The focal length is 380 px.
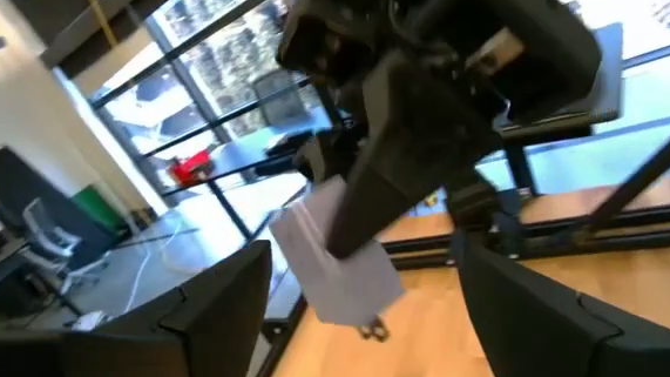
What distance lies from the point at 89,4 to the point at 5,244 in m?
2.423

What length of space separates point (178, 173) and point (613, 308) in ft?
9.486

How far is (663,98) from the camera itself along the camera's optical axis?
224.7 cm

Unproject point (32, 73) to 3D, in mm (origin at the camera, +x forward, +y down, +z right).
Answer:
(4295, -1330, -3500)

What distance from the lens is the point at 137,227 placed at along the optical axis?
498.4cm

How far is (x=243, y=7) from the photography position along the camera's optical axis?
11.547ft

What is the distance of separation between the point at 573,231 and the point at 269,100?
114.94 inches

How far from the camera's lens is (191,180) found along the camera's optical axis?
2633 millimetres

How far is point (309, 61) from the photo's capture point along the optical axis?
21.4 centimetres

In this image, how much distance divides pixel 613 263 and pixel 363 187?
58.7cm

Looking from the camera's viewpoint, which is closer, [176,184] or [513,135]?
[513,135]

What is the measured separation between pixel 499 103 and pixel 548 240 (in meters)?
0.562

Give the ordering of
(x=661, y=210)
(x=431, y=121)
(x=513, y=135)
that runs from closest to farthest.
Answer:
(x=431, y=121) → (x=661, y=210) → (x=513, y=135)

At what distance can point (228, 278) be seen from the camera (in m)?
0.079

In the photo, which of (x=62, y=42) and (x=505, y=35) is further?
(x=62, y=42)

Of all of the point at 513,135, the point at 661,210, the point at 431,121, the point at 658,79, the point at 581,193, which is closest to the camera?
the point at 431,121

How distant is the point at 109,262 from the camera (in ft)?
14.849

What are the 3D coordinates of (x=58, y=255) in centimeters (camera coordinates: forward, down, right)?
(391.4, 70.6, -292.4)

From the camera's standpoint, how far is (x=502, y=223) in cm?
66.1

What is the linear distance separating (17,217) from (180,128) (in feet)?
6.820

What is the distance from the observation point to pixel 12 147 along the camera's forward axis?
13.488 ft

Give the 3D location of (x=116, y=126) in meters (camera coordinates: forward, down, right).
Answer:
(4.738, -0.787, -2.763)
